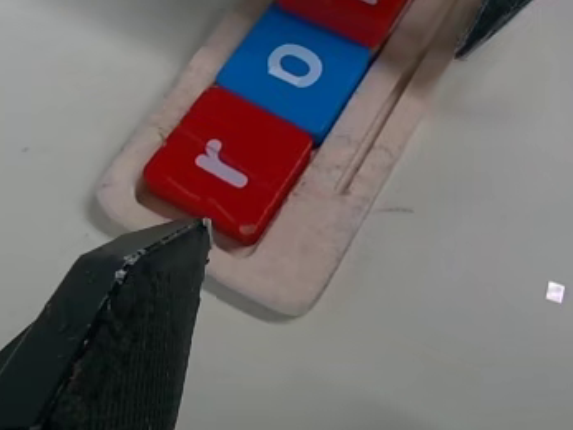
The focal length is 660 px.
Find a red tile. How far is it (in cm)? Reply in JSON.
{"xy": [230, 166], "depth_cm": 15.8}
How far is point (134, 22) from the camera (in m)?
0.175
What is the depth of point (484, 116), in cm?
18.1
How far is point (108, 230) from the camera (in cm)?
15.2
